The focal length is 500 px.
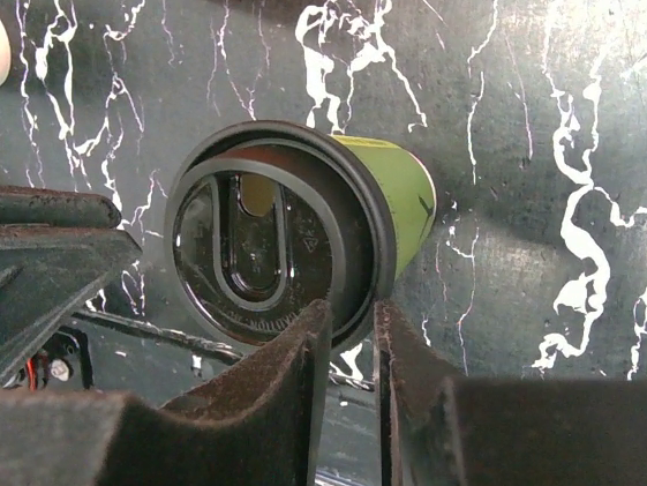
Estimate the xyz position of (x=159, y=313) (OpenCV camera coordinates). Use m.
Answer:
(-0.120, 0.052, 0.383)

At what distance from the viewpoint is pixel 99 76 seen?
13.86 inches

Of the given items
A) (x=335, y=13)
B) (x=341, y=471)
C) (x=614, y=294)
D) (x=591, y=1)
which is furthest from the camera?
(x=341, y=471)

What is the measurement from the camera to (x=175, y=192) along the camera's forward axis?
0.565ft

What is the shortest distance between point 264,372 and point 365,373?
0.749ft

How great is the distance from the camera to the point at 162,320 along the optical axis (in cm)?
38.4

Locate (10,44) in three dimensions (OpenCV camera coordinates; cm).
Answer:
(-22.4, -14.3, 38.5)

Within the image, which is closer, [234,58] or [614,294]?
[614,294]

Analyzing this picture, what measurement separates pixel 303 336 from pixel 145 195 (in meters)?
0.278

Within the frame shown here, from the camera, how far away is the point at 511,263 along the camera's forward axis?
0.250m

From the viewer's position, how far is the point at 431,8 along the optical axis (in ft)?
0.789

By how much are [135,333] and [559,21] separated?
14.01 inches

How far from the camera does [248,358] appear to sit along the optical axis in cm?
9.7

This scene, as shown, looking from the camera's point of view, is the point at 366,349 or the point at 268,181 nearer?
the point at 268,181

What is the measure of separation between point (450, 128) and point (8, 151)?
0.351 m

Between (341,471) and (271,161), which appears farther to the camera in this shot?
(341,471)

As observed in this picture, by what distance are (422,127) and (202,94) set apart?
142mm

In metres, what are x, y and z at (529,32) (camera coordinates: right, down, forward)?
(0.095, -0.097, 0.222)

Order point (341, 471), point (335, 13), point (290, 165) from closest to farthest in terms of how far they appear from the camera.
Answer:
point (290, 165), point (335, 13), point (341, 471)

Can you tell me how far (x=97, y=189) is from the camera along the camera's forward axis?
0.380 m

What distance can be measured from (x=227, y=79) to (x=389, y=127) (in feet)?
0.348

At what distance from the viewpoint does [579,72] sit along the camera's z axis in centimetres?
21.6

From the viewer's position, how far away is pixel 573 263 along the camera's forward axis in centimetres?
23.6
